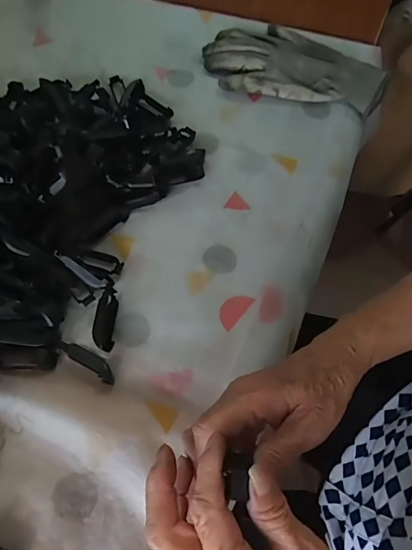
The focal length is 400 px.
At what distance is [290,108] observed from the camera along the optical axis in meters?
0.478

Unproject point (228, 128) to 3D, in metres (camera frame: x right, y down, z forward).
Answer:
(0.024, -0.161, 0.462)

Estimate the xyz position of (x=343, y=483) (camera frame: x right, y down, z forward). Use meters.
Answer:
(0.135, 0.205, 0.381)

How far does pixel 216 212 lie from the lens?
41.2 centimetres

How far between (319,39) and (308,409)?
47.1 cm

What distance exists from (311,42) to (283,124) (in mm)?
134

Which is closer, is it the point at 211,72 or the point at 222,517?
the point at 222,517

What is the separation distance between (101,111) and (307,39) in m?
0.280

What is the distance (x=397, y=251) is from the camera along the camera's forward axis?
1.070 meters

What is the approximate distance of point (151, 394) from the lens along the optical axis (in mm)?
323

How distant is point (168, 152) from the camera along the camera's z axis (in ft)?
1.425

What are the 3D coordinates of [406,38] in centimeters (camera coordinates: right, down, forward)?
(32.9, -38.6, 69.9)

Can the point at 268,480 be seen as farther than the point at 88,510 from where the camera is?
No

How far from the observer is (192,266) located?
0.382 m

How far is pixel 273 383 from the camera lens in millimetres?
256

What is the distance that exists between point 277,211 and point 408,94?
606 mm

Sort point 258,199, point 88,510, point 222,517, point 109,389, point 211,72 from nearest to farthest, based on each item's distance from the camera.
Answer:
1. point 222,517
2. point 88,510
3. point 109,389
4. point 258,199
5. point 211,72

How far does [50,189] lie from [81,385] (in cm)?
18.2

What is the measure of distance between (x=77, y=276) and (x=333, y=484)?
1.036 feet

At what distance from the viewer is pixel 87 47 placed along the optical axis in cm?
52.0

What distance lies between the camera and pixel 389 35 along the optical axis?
68.6 centimetres

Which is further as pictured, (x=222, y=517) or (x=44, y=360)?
(x=44, y=360)

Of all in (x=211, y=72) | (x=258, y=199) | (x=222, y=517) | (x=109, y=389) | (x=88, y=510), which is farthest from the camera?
(x=211, y=72)
